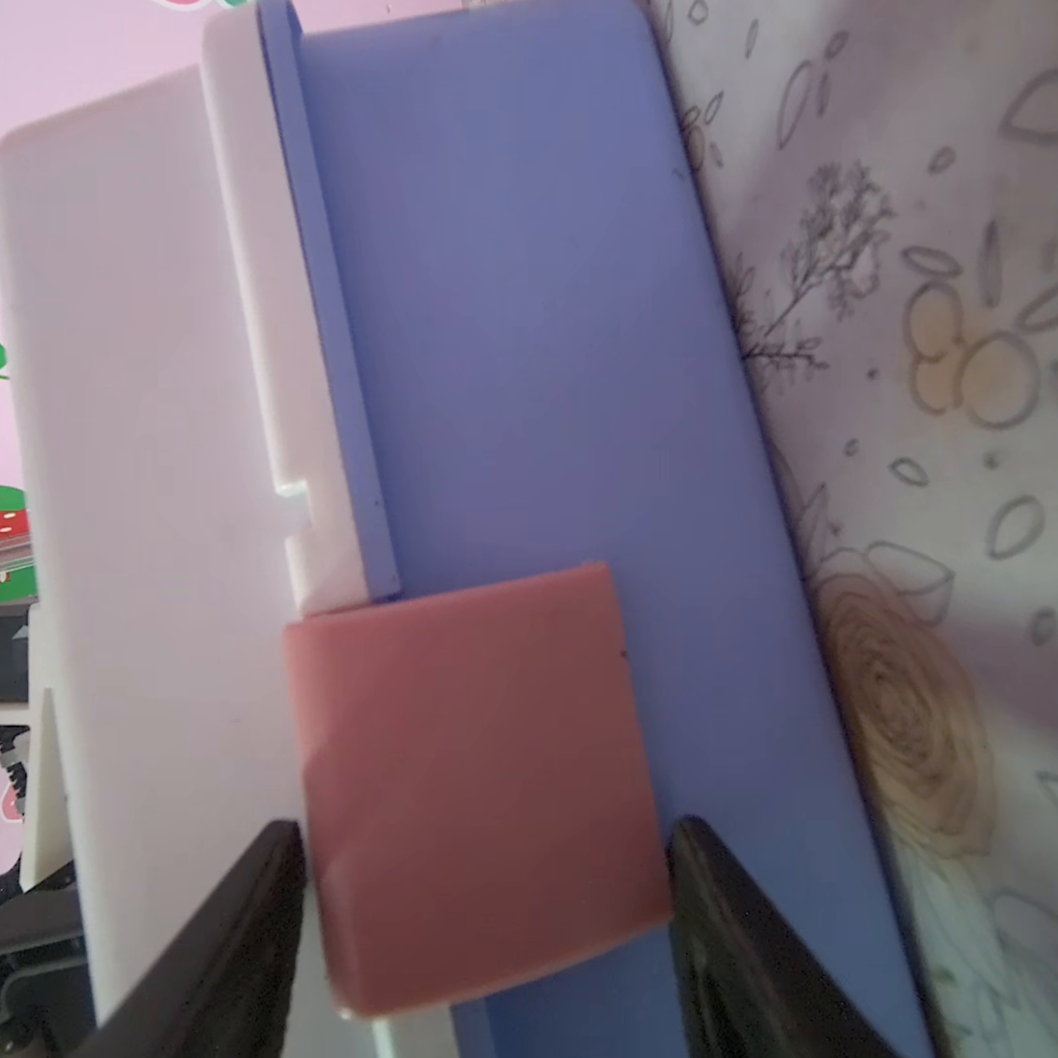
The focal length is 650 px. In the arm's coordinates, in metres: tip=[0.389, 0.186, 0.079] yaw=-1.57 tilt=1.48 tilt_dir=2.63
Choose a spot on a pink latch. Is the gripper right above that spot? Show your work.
Pink latch: pixel (474, 727)
Spot straight below the gripper: (764, 800)
Gap right in the image: about -0.020 m
Gap up in the image: about 0.007 m
Image right, in the arm's axes = (cos(yaw), sin(yaw)) = (cos(-1.57), sin(-1.57)) = (0.001, -1.000)
Image up, in the arm's axes = (-sin(yaw), cos(yaw)) = (1.000, 0.001)
Move = gap right * image right + gap up * image up = -0.020 * (0.001, -1.000) + 0.007 * (1.000, 0.001) = (0.007, 0.020) m
Goal = tip + move = (0.389, 0.186) + (0.007, 0.020) = (0.396, 0.206) m
Distance to move = sqrt(0.007^2 + 0.020^2) = 0.021 m
Lined up (within 0.02 m)? 0.021 >= 0.02, so no
